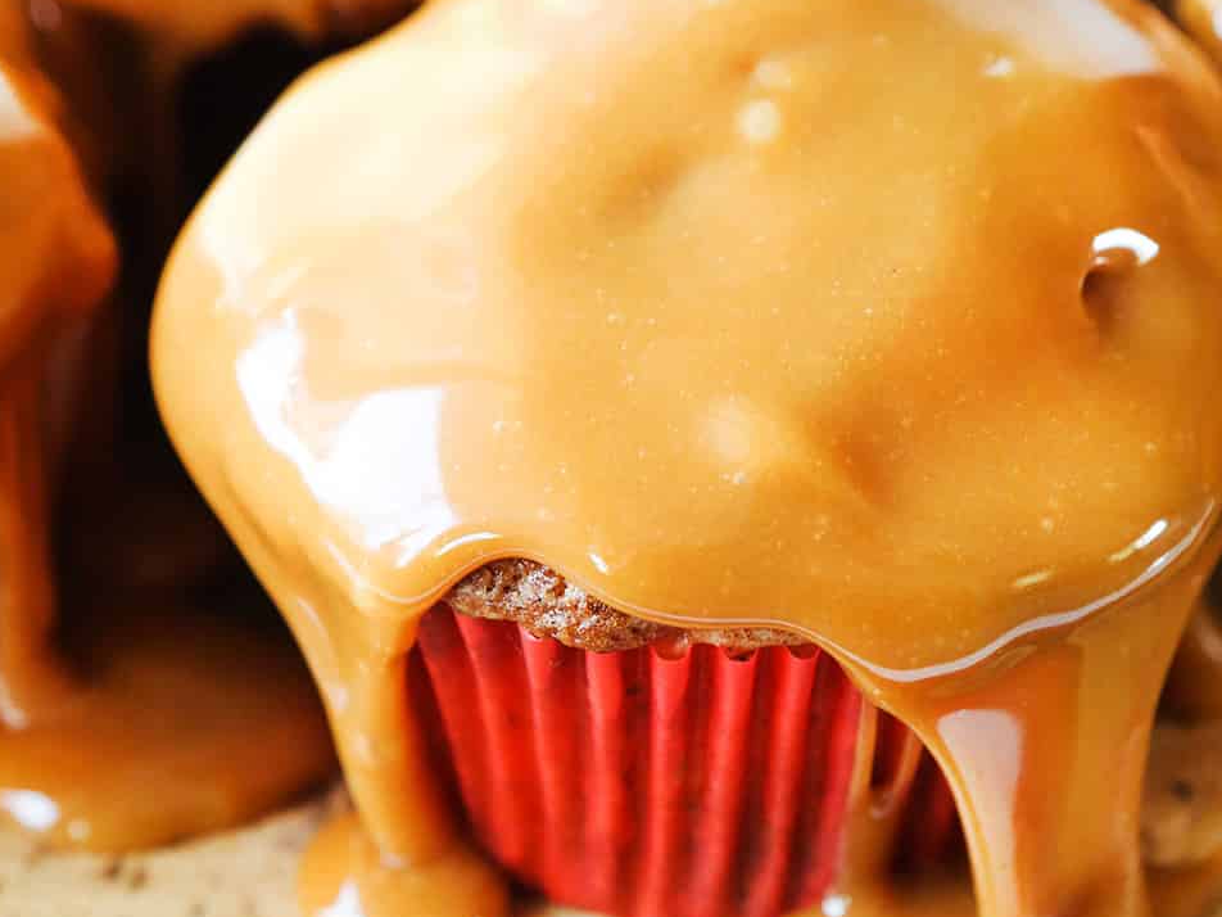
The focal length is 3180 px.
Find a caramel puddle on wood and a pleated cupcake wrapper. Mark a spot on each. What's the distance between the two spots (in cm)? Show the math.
Caramel puddle on wood: at (149, 737), depth: about 27.3 cm
Pleated cupcake wrapper: at (659, 772), depth: about 25.0 cm
Offset in the image plane: about 4.4 cm
Depth offset = 27.3 - 25.0 = 2.3 cm
Straight-line distance = sqrt(offset in the image plane^2 + depth offset^2) = sqrt(4.4^2 + 2.3^2) = 5.0 cm
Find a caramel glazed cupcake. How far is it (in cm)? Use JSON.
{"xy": [747, 446], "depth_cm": 22.8}
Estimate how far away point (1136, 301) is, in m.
0.238
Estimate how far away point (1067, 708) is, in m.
0.238
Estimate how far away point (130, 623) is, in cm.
28.4
